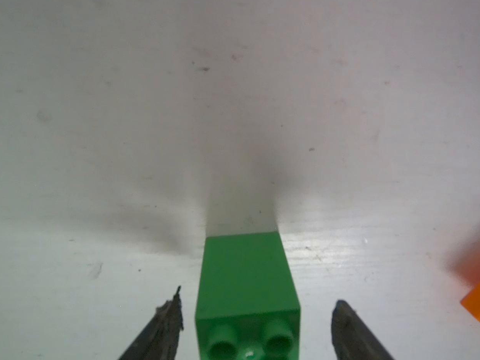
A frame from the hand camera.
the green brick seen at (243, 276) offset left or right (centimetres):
left: 0.5
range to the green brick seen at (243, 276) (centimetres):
9.0
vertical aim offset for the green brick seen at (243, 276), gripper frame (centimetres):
up: 1.6
